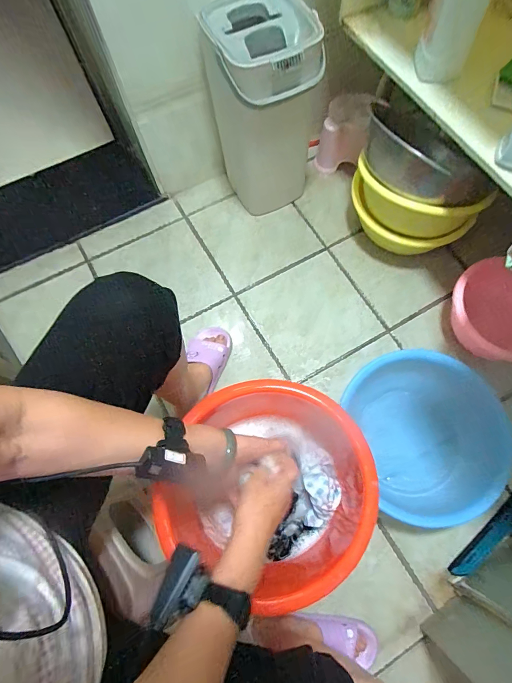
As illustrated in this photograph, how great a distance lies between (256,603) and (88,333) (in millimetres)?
406

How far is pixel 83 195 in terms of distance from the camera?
114.4 cm

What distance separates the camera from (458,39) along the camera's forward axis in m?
0.629

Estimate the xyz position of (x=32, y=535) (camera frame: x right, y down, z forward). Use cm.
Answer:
(-23.7, 21.2, 36.1)

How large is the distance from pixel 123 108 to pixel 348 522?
3.295ft

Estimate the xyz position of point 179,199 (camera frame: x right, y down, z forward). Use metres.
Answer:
(-0.210, -0.393, 1.062)

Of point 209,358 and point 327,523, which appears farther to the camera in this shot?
point 209,358

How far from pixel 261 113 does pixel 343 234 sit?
1.156 ft

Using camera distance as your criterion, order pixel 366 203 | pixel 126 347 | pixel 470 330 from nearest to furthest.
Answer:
pixel 126 347, pixel 470 330, pixel 366 203

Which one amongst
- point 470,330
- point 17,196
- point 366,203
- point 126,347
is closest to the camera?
point 126,347

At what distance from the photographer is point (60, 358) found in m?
0.426

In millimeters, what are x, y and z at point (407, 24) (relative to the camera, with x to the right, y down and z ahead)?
(325, -650, 774)

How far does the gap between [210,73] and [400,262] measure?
24.15 inches

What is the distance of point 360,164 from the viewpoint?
2.804ft

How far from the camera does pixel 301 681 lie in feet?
1.014

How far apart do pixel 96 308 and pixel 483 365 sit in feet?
2.857

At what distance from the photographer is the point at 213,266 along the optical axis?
0.990 m

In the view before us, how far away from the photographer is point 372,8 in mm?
760

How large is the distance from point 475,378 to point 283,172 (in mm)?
726

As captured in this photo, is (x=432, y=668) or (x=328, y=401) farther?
(x=432, y=668)

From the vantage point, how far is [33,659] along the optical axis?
10.94 inches

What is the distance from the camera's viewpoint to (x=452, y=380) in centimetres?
76.3

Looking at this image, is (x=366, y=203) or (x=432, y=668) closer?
(x=432, y=668)
